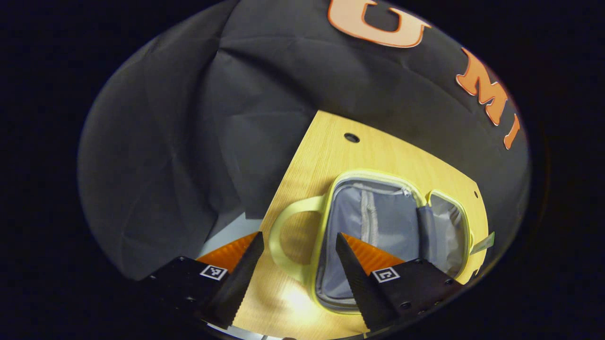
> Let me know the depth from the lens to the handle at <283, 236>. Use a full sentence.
The handle at <283, 236> appears at a camera distance of 204 millimeters.
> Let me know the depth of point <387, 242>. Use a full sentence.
Point <387, 242> appears at a camera distance of 197 millimeters.
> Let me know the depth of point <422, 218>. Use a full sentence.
Point <422, 218> appears at a camera distance of 218 millimeters.
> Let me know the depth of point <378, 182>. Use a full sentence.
Point <378, 182> appears at a camera distance of 260 millimeters.
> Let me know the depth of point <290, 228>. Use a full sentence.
Point <290, 228> appears at a camera distance of 214 millimeters.
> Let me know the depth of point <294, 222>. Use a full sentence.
Point <294, 222> appears at a camera distance of 220 millimeters.
